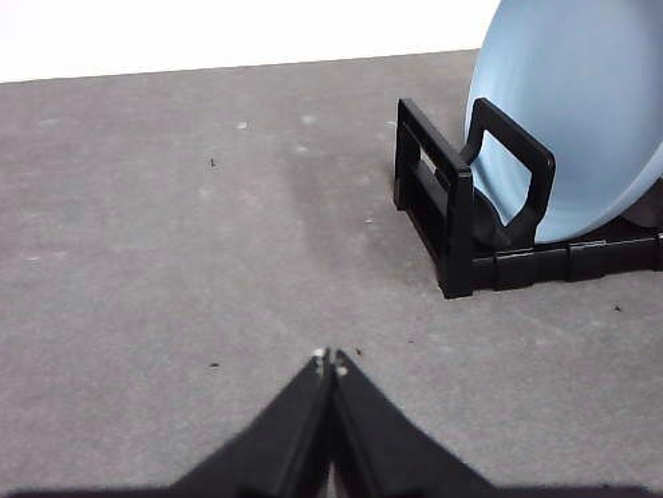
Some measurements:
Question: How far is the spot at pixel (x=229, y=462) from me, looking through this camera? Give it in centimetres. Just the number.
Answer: 8.4

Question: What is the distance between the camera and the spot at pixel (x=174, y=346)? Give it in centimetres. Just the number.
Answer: 31.6

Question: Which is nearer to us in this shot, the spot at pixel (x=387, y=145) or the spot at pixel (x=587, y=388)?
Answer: spot at pixel (x=587, y=388)

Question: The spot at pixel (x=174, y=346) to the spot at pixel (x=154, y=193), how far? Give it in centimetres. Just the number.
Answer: 17.9

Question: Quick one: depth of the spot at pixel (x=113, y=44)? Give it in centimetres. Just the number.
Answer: 70.3

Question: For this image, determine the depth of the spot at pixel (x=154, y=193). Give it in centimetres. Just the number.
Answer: 46.0

